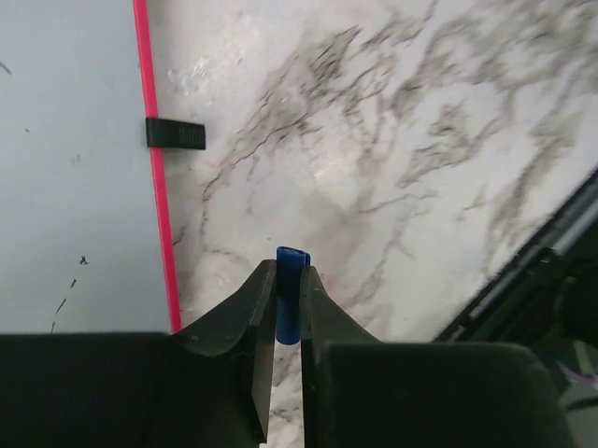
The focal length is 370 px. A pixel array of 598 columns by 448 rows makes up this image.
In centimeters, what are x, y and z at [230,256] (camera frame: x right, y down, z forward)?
(-4.3, 1.7, 22.0)

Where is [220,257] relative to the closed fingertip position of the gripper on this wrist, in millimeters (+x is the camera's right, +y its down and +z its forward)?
(-42, -2, 69)

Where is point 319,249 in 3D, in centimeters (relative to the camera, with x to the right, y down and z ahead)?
(1.1, 1.4, 23.7)

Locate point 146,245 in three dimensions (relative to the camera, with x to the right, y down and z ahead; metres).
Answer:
(-0.072, 0.008, 0.170)

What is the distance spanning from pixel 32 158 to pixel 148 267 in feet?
0.212

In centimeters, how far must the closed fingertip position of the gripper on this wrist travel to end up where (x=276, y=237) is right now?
7.9

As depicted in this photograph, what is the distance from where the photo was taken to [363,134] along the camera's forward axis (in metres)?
0.230

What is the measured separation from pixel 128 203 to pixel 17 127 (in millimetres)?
48

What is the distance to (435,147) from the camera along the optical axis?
0.249 meters

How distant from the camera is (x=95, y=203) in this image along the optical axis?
0.496 ft

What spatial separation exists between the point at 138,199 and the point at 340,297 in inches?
5.67

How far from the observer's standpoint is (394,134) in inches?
9.34

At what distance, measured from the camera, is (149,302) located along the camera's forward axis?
0.175 metres

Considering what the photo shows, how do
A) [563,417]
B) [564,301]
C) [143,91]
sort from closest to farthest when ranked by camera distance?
[563,417] → [143,91] → [564,301]

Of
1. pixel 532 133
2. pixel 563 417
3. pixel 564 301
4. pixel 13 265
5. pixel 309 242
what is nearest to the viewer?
pixel 563 417

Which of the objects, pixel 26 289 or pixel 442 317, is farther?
pixel 442 317

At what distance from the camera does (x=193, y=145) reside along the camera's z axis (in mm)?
177

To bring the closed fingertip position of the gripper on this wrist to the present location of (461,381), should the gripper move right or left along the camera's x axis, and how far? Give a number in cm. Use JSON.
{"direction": "right", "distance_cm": 2.0}

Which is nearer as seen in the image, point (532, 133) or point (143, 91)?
point (143, 91)

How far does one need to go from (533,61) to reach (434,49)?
0.086m

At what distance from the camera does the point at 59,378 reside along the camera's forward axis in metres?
0.031

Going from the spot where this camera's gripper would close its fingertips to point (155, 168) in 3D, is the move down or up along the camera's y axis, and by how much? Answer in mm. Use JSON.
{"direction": "up", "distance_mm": 46}

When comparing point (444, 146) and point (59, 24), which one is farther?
point (444, 146)

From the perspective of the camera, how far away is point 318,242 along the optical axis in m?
0.236

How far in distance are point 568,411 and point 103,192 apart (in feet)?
1.399

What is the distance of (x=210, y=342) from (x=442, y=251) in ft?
0.756

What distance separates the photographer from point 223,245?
0.713 feet
